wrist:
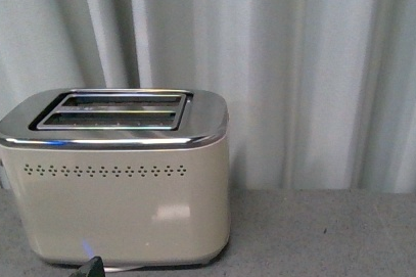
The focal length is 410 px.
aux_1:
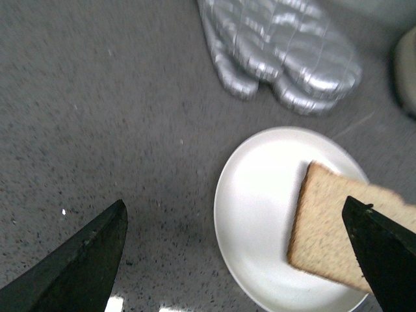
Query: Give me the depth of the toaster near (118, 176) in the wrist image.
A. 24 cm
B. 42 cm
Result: B. 42 cm
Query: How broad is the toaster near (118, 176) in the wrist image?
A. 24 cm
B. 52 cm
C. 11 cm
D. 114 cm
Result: A. 24 cm
